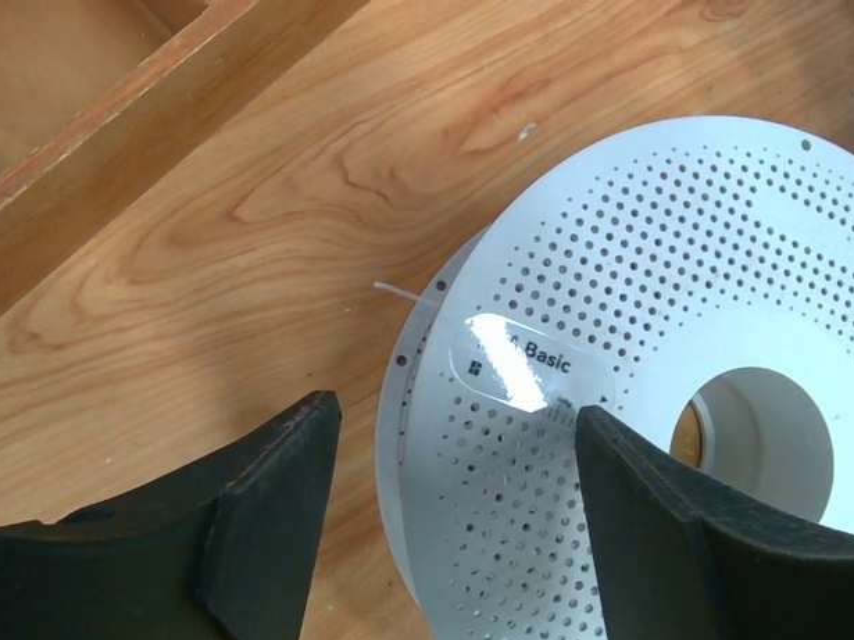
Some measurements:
Is the dot-perforated silver-grey plastic spool at (711,270) on the gripper's line, within 3 cm?
1. Yes
2. No
Answer: 2. No
How far should I advance the hand so its fingertips are level with the dot-perforated silver-grey plastic spool at (711,270)?
1. 4.3 cm
2. 1.5 cm
3. 2.2 cm
4. 3.1 cm
Answer: 1. 4.3 cm
